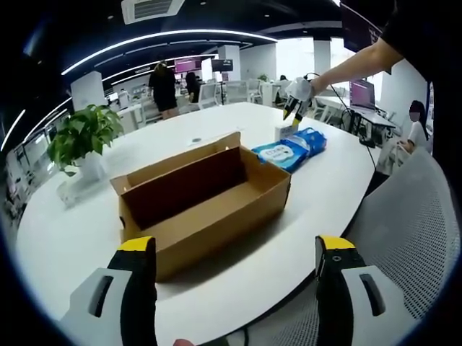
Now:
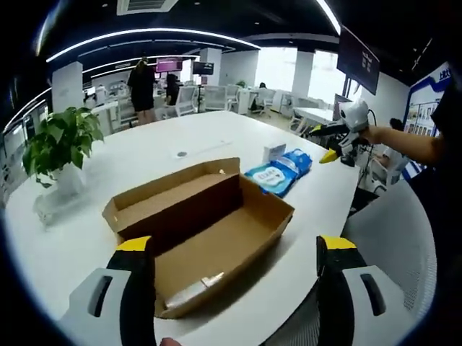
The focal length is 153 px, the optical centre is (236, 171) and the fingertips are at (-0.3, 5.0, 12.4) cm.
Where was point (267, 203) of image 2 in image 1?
[266, 173]
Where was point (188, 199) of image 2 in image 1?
[188, 167]
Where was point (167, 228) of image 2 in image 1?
[169, 195]
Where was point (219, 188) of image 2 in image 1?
[220, 160]
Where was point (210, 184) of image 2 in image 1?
[211, 155]
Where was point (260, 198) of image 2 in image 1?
[260, 169]
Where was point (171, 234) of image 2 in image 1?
[173, 204]
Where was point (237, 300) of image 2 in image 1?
[231, 267]
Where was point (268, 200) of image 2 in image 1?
[266, 170]
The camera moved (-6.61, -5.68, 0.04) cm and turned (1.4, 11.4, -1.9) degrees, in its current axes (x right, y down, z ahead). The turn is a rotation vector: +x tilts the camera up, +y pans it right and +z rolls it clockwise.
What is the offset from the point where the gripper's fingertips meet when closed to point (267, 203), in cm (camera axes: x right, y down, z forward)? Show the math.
Same point in image 1: (266, 173)
Lens distortion: small
Corrected for the turn = (266, 173) rotated by (-1.4, -11.4, 1.9) degrees = (235, 177)
Parallax in x = 235 - 267 = -32 px
Pixels from centre = 235 - 236 = -1 px
Depth = (focal length * move right - pixels from centre * move ahead) / parallax = (153 * (-6.61) - (-1) * 0.04) / (-32) = (-1011.33 - (-0.04)) / (-32) = -1011.29 / (-32) = 31.6 cm
Right of the camera ~ 6.6 cm
Down from the camera ~ 6.9 cm
Offset = (right, down, depth) - fingertips = (6.6, 6.9, 31.6) - (-0.3, 5.0, 12.4) = (6.9, 1.9, 19.2) cm
Between the fingers? no
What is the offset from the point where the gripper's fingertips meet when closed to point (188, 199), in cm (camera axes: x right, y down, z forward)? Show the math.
Same point in image 1: (188, 167)
Lens distortion: small
Corrected for the turn = (188, 167) rotated by (-1.4, -11.4, 1.9) degrees = (152, 168)
Parallax in x = 152 - 188 = -36 px
Pixels from centre = 152 - 236 = -84 px
Depth = (focal length * move right - pixels from centre * move ahead) / parallax = (153 * (-6.61) - (-84) * 0.04) / (-36) = (-1011.33 - (-3.36)) / (-36) = -1007.97 / (-36) = 28.0 cm
Right of the camera ~ -9.2 cm
Down from the camera ~ 5.4 cm
Offset = (right, down, depth) - fingertips = (-9.2, 5.4, 28.0) - (-0.3, 5.0, 12.4) = (-8.9, 0.4, 15.6) cm
Between the fingers? no
